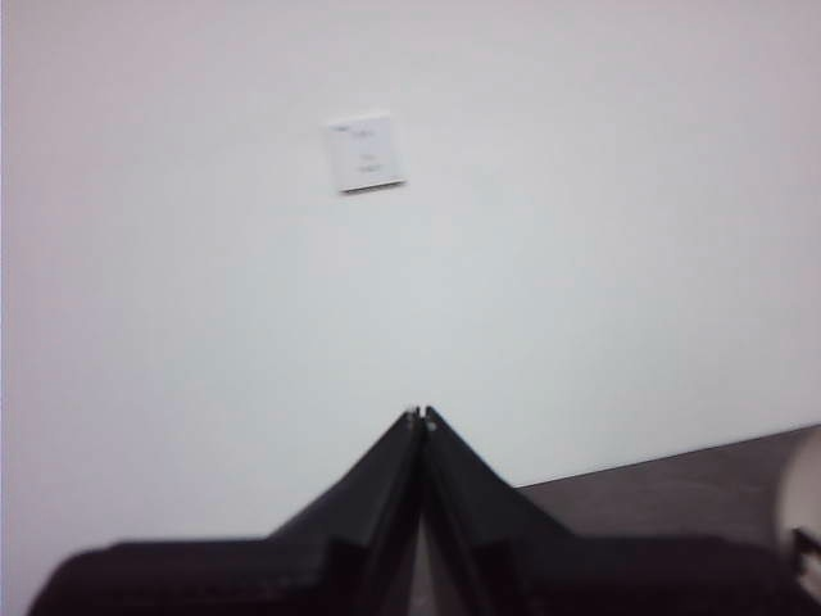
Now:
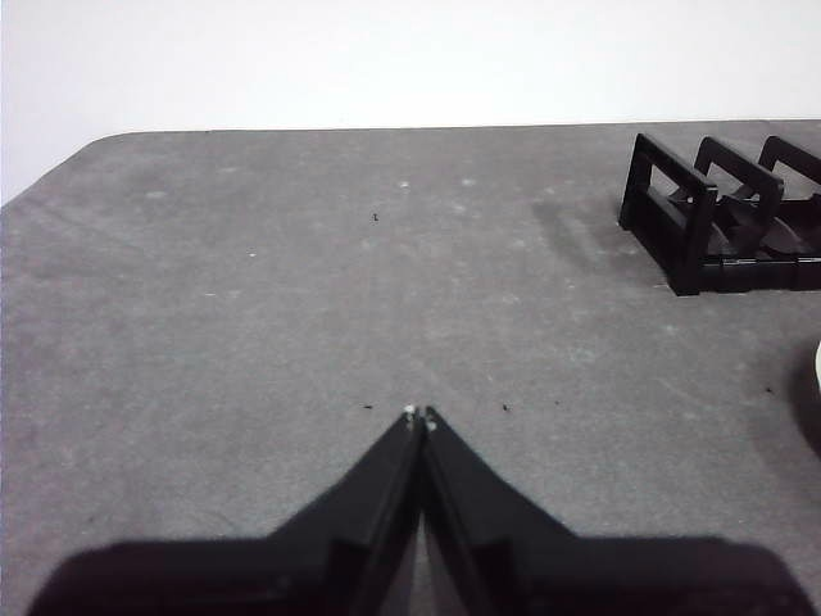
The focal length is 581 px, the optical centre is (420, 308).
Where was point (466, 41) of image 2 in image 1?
hidden
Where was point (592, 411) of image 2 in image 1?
out of view
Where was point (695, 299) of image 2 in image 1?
out of view
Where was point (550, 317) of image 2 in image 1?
out of view
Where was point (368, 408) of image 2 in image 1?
out of view
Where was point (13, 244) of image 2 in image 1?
out of view
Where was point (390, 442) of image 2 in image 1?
on the gripper
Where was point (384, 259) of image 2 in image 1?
out of view
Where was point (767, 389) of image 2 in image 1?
out of view
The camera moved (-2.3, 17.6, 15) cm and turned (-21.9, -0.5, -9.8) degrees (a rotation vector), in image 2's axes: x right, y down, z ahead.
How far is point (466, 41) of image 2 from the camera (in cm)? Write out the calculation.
Same point in image 1: hidden, so can't triangulate
Depth ≈ 69.1 cm
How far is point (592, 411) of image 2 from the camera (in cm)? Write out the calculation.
Same point in image 1: out of view, so can't triangulate
Depth ≈ 30.4 cm
